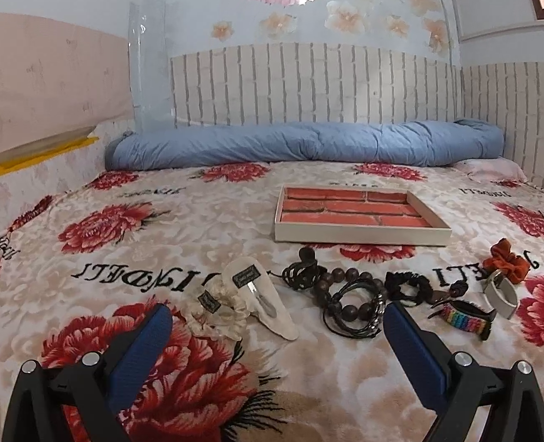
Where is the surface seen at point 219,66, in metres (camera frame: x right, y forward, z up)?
(-0.301, 1.261, 0.887)

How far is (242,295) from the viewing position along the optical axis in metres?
0.282

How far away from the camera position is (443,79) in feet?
3.880

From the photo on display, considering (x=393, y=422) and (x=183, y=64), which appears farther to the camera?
(x=183, y=64)

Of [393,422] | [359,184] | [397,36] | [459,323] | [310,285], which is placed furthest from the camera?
[397,36]

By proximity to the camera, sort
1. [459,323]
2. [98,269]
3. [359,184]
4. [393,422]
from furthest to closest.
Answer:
[359,184], [98,269], [459,323], [393,422]

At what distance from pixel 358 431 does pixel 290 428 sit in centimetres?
5.2

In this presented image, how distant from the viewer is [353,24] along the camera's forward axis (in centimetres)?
111.2

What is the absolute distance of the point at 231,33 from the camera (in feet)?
3.854

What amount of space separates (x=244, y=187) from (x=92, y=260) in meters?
0.456

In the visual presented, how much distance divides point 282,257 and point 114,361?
1.106ft

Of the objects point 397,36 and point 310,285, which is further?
point 397,36

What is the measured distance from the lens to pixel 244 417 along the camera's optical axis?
0.512 ft

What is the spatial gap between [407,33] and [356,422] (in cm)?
179.0

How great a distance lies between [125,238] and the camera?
1.510 ft

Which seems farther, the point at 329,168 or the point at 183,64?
the point at 183,64

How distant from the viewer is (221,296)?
0.875ft

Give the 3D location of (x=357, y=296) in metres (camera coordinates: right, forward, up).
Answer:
(0.107, 0.299, -0.094)

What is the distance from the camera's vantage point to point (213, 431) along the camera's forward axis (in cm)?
14.3

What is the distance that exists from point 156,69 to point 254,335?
159.4 centimetres

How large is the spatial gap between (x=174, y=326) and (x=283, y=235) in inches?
9.21

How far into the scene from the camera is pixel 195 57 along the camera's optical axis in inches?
48.58

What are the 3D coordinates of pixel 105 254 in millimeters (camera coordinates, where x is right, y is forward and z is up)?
(-312, 405, -59)
